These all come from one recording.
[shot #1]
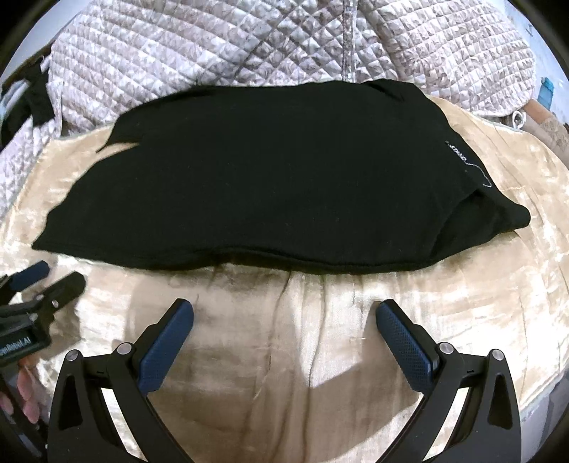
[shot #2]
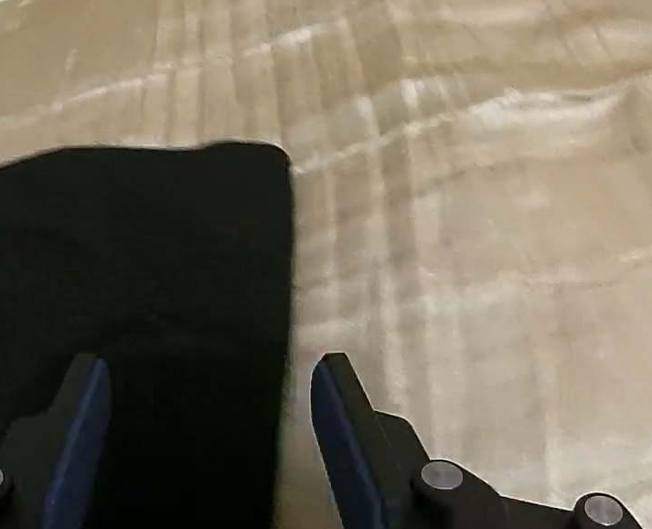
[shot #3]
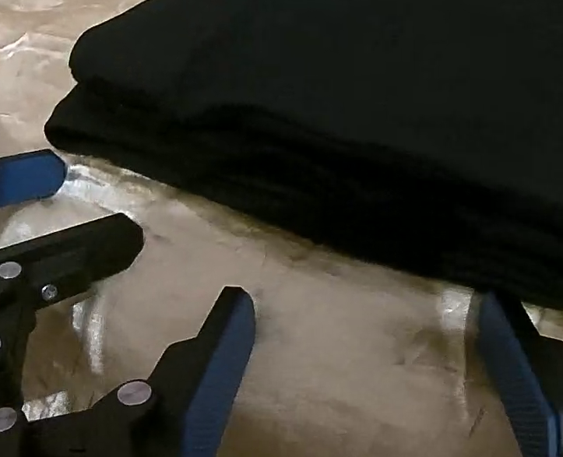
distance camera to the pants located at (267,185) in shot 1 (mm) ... 149
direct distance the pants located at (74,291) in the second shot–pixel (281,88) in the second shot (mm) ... 115
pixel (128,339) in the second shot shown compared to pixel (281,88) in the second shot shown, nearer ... pixel (128,339) in the second shot shown
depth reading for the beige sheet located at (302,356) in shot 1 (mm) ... 95
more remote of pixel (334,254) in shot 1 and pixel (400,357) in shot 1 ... pixel (334,254) in shot 1
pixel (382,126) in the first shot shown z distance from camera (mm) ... 197
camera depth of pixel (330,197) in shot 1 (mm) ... 139
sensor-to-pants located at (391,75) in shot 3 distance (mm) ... 131
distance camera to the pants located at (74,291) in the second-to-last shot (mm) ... 152
